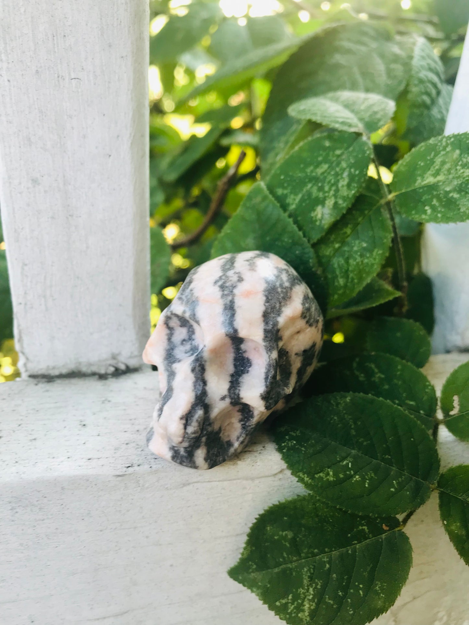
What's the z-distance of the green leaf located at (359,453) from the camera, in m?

~0.138 m

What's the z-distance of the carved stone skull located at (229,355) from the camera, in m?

~0.132 m

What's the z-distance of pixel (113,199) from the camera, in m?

~0.145 m

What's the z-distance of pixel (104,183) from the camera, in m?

~0.143 m

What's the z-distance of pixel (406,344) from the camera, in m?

~0.170 m

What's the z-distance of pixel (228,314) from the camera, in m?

~0.127 m

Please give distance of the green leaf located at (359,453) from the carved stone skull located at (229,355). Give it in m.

~0.038 m

